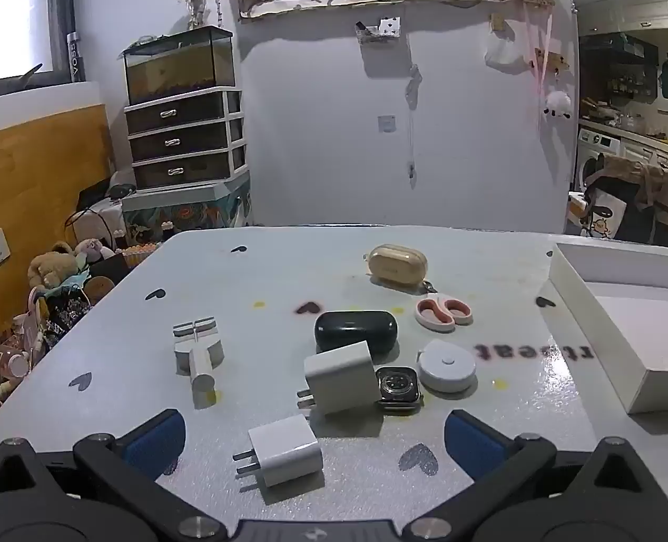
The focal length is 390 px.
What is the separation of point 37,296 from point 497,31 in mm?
1504

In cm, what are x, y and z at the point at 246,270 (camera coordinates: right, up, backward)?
(-12.2, 0.1, -54.3)

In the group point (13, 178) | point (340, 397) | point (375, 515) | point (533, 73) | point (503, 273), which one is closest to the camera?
point (375, 515)

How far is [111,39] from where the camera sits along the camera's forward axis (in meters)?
1.091

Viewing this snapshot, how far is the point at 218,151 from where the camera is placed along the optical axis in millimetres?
1073

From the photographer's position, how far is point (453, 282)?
0.488m

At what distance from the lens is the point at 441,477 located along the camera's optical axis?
23.5cm

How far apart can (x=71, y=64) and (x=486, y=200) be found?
1585mm

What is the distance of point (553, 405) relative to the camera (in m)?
0.283

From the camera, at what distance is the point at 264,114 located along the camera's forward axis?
1.226 m

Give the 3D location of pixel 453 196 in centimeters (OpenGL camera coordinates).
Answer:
(40.2, 25.9, -127.2)

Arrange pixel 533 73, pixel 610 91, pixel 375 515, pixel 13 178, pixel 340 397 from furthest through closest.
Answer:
pixel 610 91 → pixel 533 73 → pixel 13 178 → pixel 340 397 → pixel 375 515

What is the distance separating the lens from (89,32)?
3.518ft

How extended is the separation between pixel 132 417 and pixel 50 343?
0.561m

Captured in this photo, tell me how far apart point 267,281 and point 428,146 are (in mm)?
912

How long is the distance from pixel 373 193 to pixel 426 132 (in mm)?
273

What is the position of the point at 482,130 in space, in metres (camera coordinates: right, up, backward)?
(0.481, 0.469, -1.165)

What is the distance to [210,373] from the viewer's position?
31.1 centimetres

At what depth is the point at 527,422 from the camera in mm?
271

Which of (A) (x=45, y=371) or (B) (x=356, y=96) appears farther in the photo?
(B) (x=356, y=96)

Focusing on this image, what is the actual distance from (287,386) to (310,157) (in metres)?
1.066

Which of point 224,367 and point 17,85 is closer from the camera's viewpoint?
point 224,367

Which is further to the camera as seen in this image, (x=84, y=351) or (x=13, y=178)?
(x=13, y=178)
